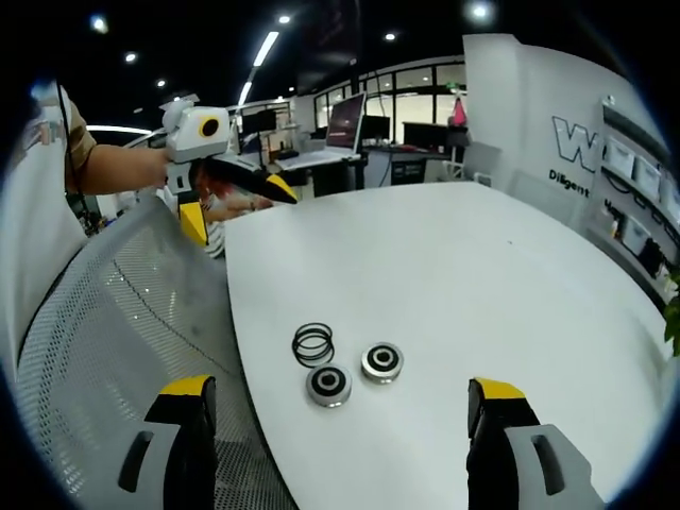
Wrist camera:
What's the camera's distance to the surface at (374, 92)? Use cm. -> 315.8 centimeters.
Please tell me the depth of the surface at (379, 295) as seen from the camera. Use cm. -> 30.5 centimeters.
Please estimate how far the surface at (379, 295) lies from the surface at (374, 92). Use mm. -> 4386 millimeters.
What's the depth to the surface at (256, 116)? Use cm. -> 258.7 centimeters.
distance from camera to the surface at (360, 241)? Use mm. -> 427 millimeters.
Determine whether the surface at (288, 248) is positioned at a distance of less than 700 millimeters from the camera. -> Yep.
